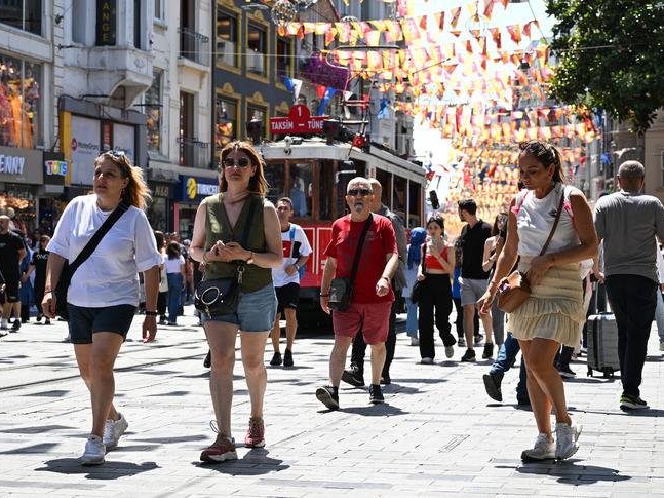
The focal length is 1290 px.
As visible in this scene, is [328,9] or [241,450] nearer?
[241,450]

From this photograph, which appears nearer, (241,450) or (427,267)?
(241,450)

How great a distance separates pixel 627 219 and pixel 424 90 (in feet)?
59.1

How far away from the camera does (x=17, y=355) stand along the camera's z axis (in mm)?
15536

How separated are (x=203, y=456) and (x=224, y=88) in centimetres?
3708

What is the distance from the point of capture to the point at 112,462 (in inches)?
286

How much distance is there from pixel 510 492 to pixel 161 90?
1338 inches

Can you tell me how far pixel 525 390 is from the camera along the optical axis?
10137 millimetres

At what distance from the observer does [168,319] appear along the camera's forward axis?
23476mm

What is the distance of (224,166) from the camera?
7.68 m

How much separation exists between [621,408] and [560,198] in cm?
305

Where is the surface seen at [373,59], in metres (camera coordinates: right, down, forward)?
(0.81, -3.77, 25.52)

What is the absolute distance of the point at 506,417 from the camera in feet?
30.9

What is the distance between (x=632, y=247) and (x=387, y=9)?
61.0 metres

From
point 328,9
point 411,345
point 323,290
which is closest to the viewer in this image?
point 323,290

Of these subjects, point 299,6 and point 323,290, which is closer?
point 323,290

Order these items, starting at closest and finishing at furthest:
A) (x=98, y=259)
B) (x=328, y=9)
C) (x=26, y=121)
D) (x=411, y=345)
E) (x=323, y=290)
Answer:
1. (x=98, y=259)
2. (x=323, y=290)
3. (x=411, y=345)
4. (x=26, y=121)
5. (x=328, y=9)

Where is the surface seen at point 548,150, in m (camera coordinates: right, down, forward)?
(1.24, -0.57, 7.39)

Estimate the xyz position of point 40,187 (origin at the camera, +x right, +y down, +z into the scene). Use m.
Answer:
(-6.99, -1.48, 30.79)

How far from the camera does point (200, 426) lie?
886 centimetres

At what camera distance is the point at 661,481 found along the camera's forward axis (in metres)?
6.62

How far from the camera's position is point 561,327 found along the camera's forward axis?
284 inches

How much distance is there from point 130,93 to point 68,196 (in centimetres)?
419
